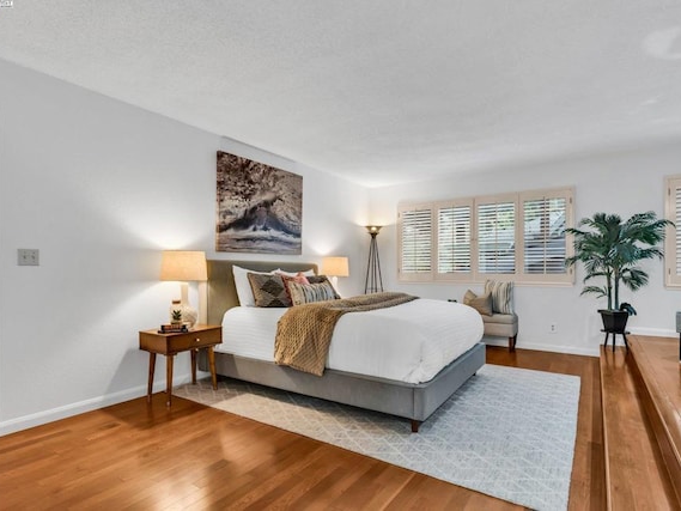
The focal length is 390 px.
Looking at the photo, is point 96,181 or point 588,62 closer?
point 588,62

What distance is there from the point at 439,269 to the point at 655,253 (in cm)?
271

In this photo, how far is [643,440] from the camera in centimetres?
215

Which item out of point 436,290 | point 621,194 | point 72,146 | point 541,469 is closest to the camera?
point 541,469

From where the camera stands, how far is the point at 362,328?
294cm

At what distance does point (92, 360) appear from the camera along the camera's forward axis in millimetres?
3234

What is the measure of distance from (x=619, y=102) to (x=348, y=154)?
112 inches

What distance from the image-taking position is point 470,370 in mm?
3573

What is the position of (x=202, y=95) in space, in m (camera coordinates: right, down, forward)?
(-1.13, -1.32, 3.28)

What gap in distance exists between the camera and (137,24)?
2314 mm

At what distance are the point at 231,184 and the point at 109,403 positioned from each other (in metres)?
2.42

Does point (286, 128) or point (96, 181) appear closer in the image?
point (96, 181)

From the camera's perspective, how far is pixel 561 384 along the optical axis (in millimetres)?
3725

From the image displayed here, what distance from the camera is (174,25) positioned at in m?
2.32

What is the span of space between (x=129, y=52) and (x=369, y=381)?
2.77m

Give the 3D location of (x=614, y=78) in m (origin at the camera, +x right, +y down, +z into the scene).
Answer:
(2.04, -1.32, 2.87)

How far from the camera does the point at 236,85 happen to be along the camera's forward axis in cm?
310

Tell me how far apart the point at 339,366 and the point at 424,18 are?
237cm

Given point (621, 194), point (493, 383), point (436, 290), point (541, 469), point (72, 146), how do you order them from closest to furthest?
1. point (541, 469)
2. point (72, 146)
3. point (493, 383)
4. point (621, 194)
5. point (436, 290)

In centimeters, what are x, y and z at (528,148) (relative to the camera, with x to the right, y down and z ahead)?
(224, -127, 463)

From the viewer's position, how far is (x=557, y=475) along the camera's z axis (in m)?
2.12

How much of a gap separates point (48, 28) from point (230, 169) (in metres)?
2.14

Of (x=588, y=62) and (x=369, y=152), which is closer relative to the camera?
(x=588, y=62)
